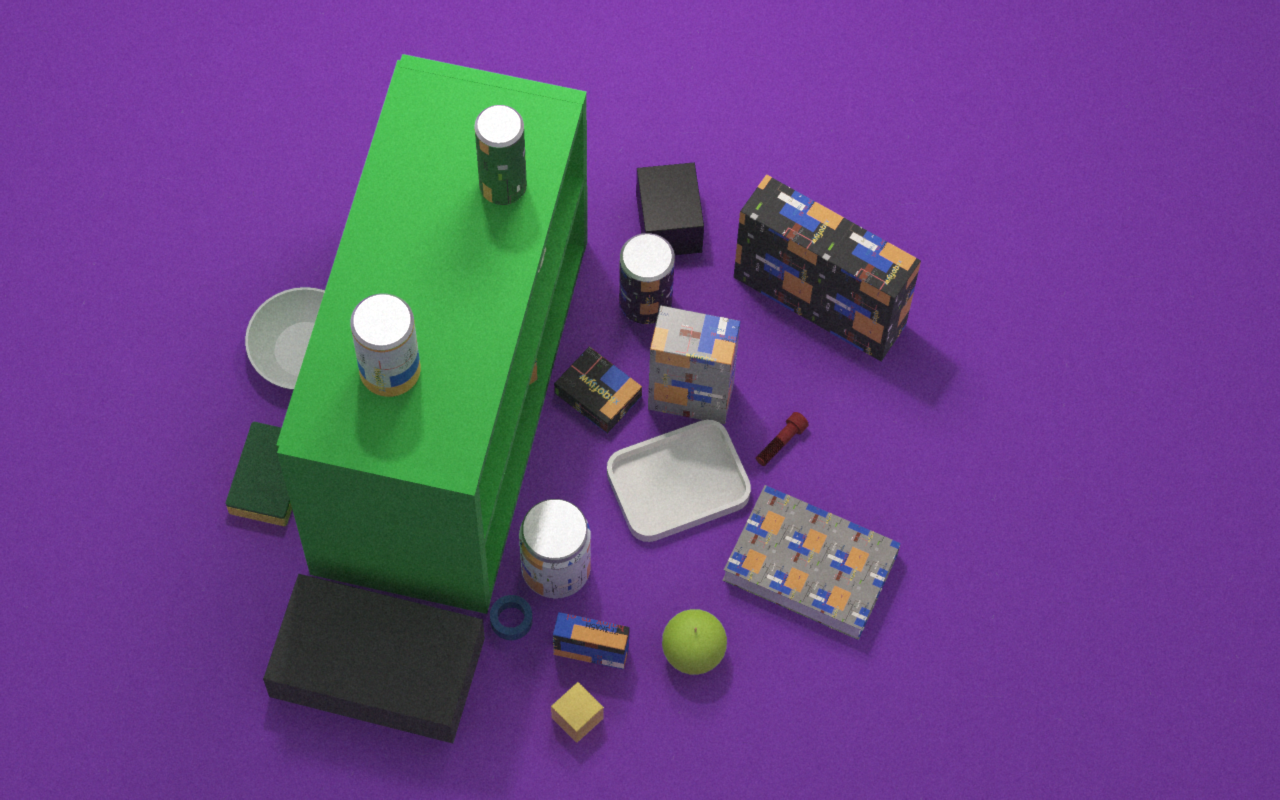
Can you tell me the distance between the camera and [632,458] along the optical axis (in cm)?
323.2

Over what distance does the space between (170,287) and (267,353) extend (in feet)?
0.522

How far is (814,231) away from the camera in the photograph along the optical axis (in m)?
3.177

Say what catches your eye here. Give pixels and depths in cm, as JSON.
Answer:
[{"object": "box", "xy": [692, 364], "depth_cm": 312.5}]

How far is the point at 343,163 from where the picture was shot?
3.404m

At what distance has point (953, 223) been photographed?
337.9 centimetres

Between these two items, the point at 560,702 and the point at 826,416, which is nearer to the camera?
the point at 560,702

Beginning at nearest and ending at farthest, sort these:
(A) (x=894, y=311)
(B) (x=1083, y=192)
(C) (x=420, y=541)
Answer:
1. (C) (x=420, y=541)
2. (A) (x=894, y=311)
3. (B) (x=1083, y=192)

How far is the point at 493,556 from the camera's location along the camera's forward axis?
10.369 ft

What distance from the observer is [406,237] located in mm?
2956

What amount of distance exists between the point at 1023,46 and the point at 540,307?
807mm

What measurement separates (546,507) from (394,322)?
0.391m

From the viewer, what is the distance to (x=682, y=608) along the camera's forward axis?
124.18 inches

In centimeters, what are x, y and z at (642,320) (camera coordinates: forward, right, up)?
(329.9, 0.3, 9.8)

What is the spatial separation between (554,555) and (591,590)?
129 mm

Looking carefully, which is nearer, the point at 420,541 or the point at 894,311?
the point at 420,541

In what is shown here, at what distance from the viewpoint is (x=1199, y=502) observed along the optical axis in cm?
322.1

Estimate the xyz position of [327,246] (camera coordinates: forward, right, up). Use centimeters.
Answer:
(335.3, -39.2, 19.2)
